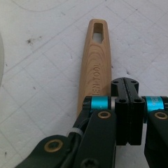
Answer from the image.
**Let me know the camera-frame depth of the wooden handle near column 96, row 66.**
About 111 millimeters.

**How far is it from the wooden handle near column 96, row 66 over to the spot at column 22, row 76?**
About 61 millimeters.

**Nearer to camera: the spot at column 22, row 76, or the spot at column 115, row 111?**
The spot at column 115, row 111.

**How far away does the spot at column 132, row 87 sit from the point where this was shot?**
About 84 millimeters.

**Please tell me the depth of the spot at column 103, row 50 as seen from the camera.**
About 117 millimeters.

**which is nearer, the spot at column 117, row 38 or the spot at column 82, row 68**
The spot at column 82, row 68.

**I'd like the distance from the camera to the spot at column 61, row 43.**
About 140 millimeters.

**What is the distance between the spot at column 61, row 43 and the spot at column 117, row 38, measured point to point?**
About 51 millimeters.

